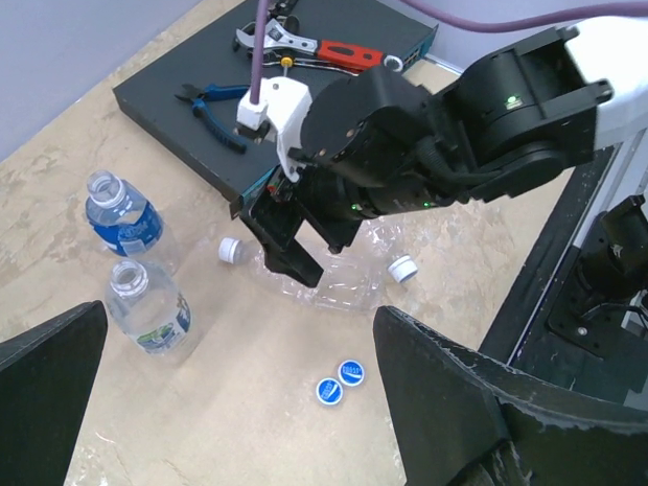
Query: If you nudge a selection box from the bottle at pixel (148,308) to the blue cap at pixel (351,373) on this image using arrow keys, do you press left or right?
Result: right
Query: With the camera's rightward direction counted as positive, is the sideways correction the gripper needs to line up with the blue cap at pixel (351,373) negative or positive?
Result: positive
